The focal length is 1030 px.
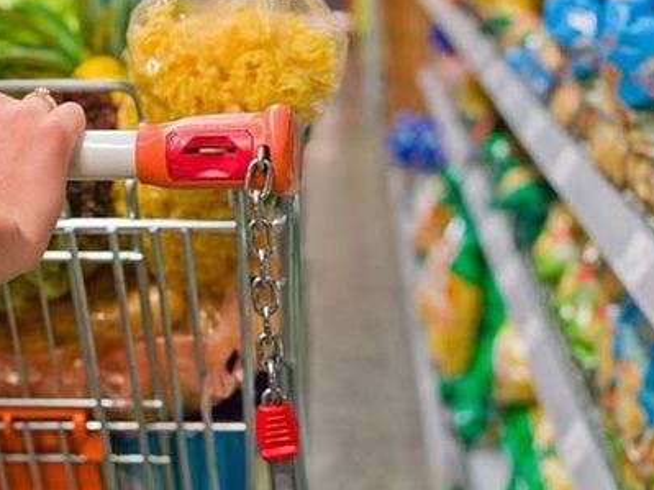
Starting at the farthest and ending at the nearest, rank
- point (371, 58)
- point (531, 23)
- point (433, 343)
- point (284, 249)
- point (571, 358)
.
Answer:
point (371, 58) > point (433, 343) > point (531, 23) > point (571, 358) > point (284, 249)

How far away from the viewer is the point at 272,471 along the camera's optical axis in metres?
0.75

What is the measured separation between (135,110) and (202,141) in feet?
0.87

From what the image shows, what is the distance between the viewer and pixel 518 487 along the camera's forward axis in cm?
169

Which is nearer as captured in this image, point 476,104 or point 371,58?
point 476,104

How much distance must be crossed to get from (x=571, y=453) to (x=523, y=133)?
0.57 metres

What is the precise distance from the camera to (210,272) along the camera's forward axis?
35.0 inches

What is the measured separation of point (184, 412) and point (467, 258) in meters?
1.41

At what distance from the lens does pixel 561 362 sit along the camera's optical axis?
1.49 metres

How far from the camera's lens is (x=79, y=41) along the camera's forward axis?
3.50 feet

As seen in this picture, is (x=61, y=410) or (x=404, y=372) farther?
(x=404, y=372)

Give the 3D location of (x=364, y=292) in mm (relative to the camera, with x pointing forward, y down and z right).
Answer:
(3111, 142, 113)

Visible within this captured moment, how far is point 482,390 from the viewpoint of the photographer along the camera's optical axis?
2085 millimetres

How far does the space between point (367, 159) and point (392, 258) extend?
1.26 m

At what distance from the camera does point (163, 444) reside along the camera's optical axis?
2.87 ft

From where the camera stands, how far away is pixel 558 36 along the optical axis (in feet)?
5.13

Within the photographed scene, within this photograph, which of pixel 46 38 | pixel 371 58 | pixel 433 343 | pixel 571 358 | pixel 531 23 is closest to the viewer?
pixel 46 38

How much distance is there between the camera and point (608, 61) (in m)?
1.33

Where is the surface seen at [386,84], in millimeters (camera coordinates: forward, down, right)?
(4075, -633, 232)

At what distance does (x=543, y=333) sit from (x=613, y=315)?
20cm

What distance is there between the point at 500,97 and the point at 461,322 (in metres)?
0.55

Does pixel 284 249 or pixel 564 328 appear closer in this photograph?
pixel 284 249

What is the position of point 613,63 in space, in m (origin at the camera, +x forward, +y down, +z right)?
(1.32, -0.23, 0.36)
